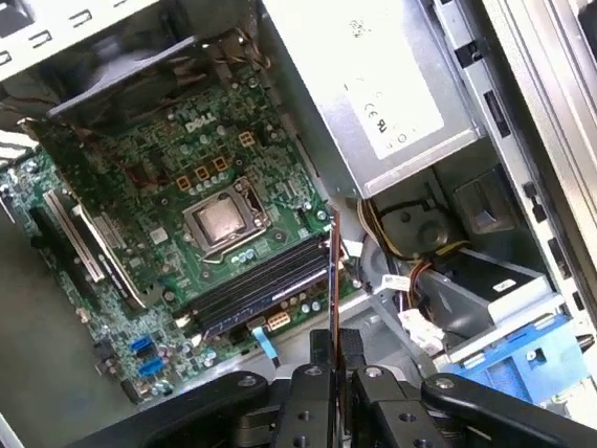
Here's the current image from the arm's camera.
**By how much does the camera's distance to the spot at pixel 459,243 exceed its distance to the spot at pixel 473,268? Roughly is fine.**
53 millimetres

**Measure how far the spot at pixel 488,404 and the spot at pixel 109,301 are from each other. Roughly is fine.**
354 millimetres

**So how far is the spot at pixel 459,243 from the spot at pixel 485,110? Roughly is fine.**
159 millimetres

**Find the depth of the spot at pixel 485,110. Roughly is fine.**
227 millimetres

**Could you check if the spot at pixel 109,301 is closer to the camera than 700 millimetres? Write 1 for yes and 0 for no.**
1

